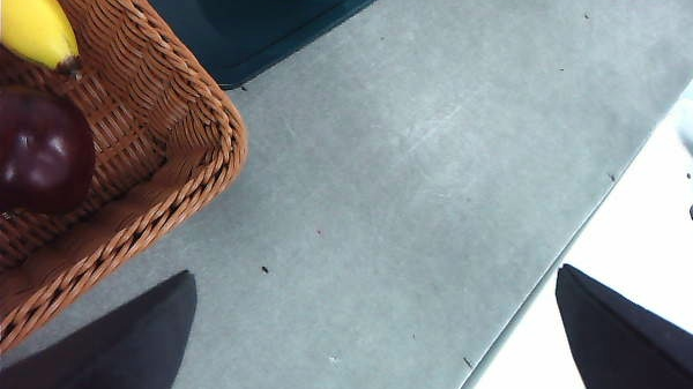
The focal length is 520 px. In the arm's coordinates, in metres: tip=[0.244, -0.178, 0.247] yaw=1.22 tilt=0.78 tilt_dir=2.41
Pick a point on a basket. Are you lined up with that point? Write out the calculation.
Basket: pixel (168, 129)
Where the gripper would land if it went straight down: (255, 325)
Offset right in the image ≈ -0.063 m
Offset up in the image ≈ 0.109 m
Image right, in the arm's axes = (cos(yaw), sin(yaw)) = (cos(1.22), sin(1.22)) = (0.344, 0.939)
Image up, in the arm's axes = (-sin(yaw), cos(yaw)) = (-0.939, 0.344)
Move = offset right × image right + offset up × image up = -0.063 × (0.344, 0.939) + 0.109 × (-0.939, 0.344) = (-0.124, -0.022) m
Target = tip + move = (0.244, -0.178) + (-0.124, -0.022) = (0.120, -0.200) m
Length of the move = √((-0.124)² + (-0.022)²) = 0.126 m
Lined up (within 0.02 m)? 0.126 ≥ 0.02, so no
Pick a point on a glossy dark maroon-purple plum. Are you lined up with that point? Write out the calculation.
Glossy dark maroon-purple plum: pixel (47, 149)
Where the gripper would land if it went straight down: (255, 325)
Offset right in the image ≈ -0.110 m
Offset up in the image ≈ 0.075 m
Image right, in the arm's axes = (cos(yaw), sin(yaw)) = (cos(1.22), sin(1.22)) = (0.344, 0.939)
Image up, in the arm's axes = (-sin(yaw), cos(yaw)) = (-0.939, 0.344)
Move = offset right × image right + offset up × image up = -0.110 × (0.344, 0.939) + 0.075 × (-0.939, 0.344) = (-0.108, -0.077) m
Target = tip + move = (0.244, -0.178) + (-0.108, -0.077) = (0.136, -0.255) m
Length of the move = √((-0.108)² + (-0.077)²) = 0.133 m
Lined up (within 0.02 m)? 0.133 ≥ 0.02, so no
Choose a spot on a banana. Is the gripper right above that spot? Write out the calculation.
Banana: pixel (37, 31)
Where the gripper would land if it went straight down: (255, 325)
Offset right in the image ≈ -0.131 m
Offset up in the image ≈ 0.142 m
Image right, in the arm's axes = (cos(yaw), sin(yaw)) = (cos(1.22), sin(1.22)) = (0.344, 0.939)
Image up, in the arm's axes = (-sin(yaw), cos(yaw)) = (-0.939, 0.344)
Move = offset right × image right + offset up × image up = -0.131 × (0.344, 0.939) + 0.142 × (-0.939, 0.344) = (-0.178, -0.074) m
Target = tip + move = (0.244, -0.178) + (-0.178, -0.074) = (0.066, -0.252) m
Length of the move = √((-0.178)² + (-0.074)²) = 0.193 m
Lined up (within 0.02 m)? 0.193 ≥ 0.02, so no
